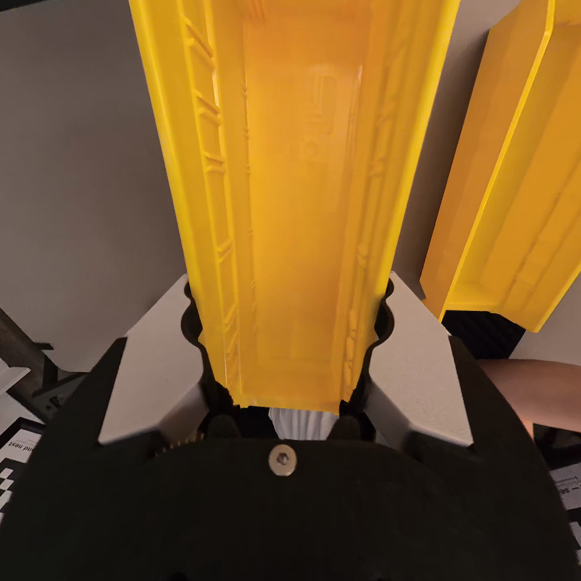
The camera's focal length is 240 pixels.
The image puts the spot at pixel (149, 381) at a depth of 7 centimeters.
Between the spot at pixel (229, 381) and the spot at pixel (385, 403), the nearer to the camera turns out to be the spot at pixel (385, 403).
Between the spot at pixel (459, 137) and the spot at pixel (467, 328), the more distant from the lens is the spot at pixel (467, 328).
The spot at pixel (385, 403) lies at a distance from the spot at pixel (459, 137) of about 32 centimeters.
